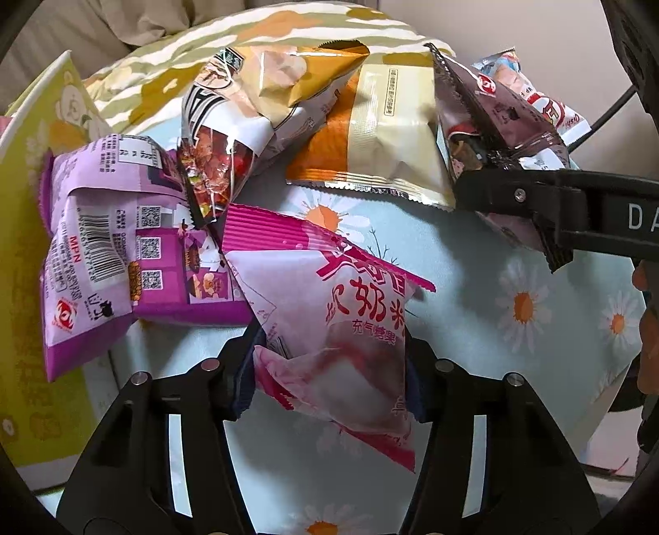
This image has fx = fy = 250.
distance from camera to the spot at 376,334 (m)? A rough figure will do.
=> 0.09 m
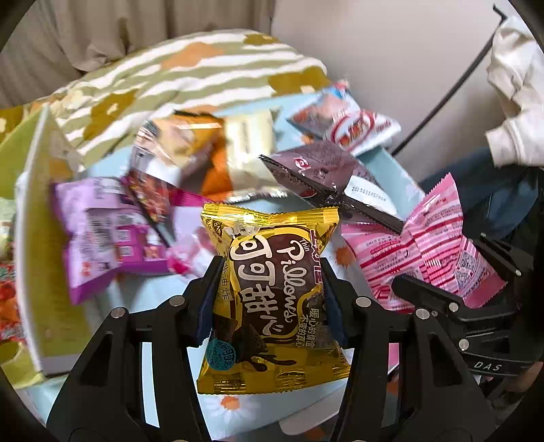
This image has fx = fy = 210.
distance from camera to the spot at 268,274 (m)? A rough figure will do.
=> 0.09 m
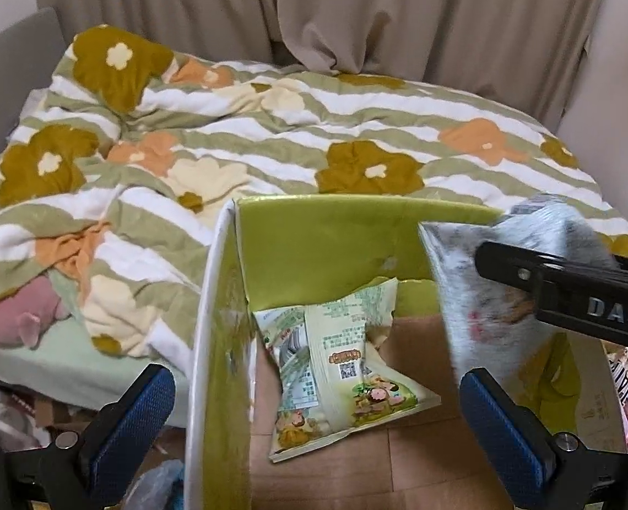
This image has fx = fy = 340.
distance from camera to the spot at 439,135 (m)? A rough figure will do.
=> 0.87 m
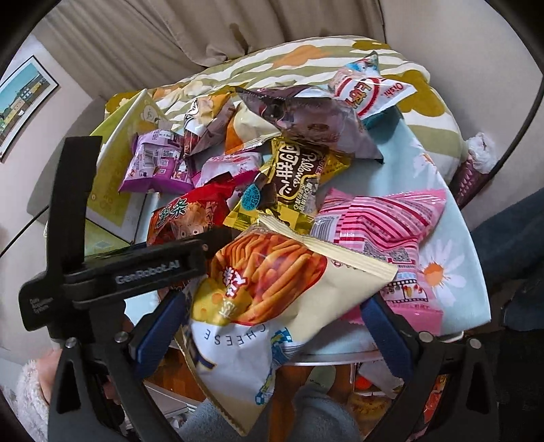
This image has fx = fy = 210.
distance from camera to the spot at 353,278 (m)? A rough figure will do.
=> 0.09 m
